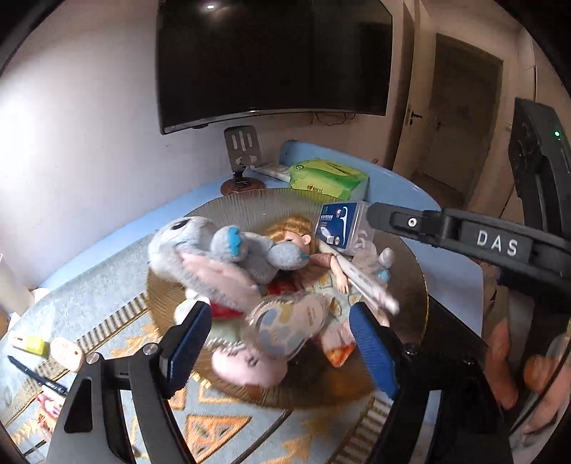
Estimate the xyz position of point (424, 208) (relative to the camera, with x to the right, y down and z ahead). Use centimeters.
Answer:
(27.1, -6.9, 34.5)

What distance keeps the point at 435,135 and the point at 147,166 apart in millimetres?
3142

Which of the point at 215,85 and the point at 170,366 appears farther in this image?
the point at 215,85

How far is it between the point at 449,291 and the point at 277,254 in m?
0.275

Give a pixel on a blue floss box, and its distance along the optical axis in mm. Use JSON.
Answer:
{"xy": [337, 225], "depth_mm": 228}

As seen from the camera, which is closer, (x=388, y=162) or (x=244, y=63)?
(x=244, y=63)

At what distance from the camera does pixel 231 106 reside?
0.902 feet

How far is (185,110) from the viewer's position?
22.8 centimetres

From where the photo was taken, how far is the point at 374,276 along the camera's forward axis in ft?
0.566

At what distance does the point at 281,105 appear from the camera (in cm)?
34.4

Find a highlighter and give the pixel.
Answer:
(28, 344)

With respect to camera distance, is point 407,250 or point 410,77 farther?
point 410,77

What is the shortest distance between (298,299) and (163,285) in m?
0.114

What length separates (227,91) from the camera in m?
0.255

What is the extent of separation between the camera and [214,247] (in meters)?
0.138

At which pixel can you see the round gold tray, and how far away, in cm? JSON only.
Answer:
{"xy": [249, 207], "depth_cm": 27.6}

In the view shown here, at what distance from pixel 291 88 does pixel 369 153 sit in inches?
34.55

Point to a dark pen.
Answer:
[35, 375]

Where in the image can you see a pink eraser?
[66, 353]

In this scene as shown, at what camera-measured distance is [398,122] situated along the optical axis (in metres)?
1.219

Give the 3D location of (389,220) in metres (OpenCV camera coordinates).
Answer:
(0.069, -0.016, 0.126)

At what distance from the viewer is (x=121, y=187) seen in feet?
0.950

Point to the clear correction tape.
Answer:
(285, 328)
